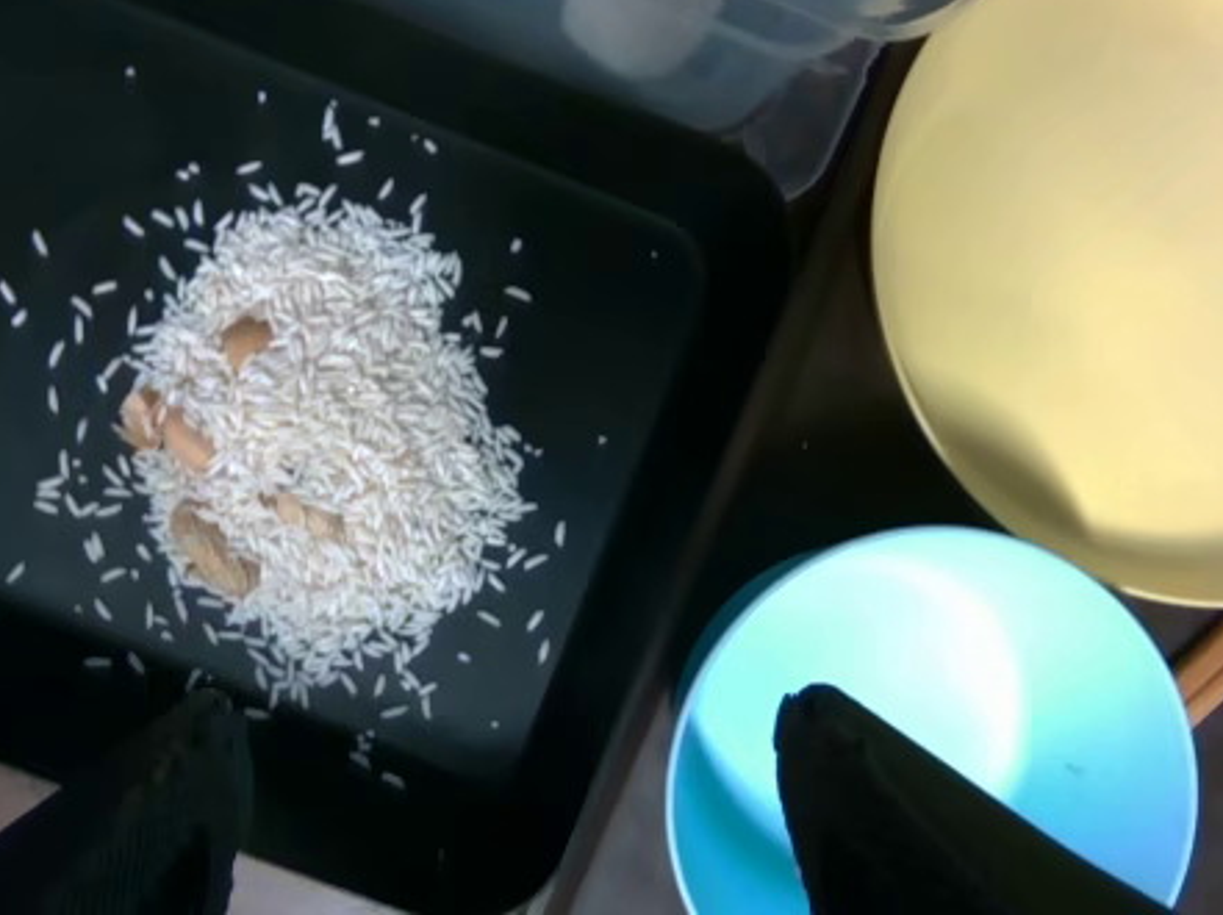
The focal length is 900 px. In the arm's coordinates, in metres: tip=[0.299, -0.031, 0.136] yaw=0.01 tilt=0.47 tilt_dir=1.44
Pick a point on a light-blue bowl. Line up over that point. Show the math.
Light-blue bowl: pixel (938, 619)
Where the gripper would land: (464, 552)
Offset right in the picture ≈ 0.127 m
Offset up in the picture ≈ -0.017 m
Picture right, in the arm's axes = (cos(yaw), sin(yaw)) = (cos(0.01), sin(0.01)) = (1.000, 0.010)
Picture up, in the arm's axes = (-sin(yaw), cos(yaw)) = (-0.010, 1.000)
Move = offset right * picture right + offset up * picture up = 0.127 * (1.000, 0.010) + (-0.017) * (-0.010, 1.000) = (0.127, -0.016) m
Target = tip + move = (0.299, -0.031) + (0.127, -0.016) = (0.426, -0.047) m
Distance to move = sqrt(0.127^2 + (-0.016)^2) = 0.128 m
Lined up before the move (within 0.02 m)? 0.128 >= 0.02, so no
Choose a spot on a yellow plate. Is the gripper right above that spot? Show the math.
Yellow plate: pixel (1130, 189)
Where the gripper would land: (464, 552)
Offset right in the picture ≈ 0.179 m
Offset up in the picture ≈ 0.099 m
Picture right, in the arm's axes = (cos(yaw), sin(yaw)) = (cos(0.01), sin(0.01)) = (1.000, 0.010)
Picture up, in the arm's axes = (-sin(yaw), cos(yaw)) = (-0.010, 1.000)
Move = offset right * picture right + offset up * picture up = 0.179 * (1.000, 0.010) + 0.099 * (-0.010, 1.000) = (0.178, 0.101) m
Target = tip + move = (0.299, -0.031) + (0.178, 0.101) = (0.477, 0.070) m
Distance to move = sqrt(0.178^2 + 0.101^2) = 0.205 m
Lined up (within 0.02 m)? 0.205 >= 0.02, so no
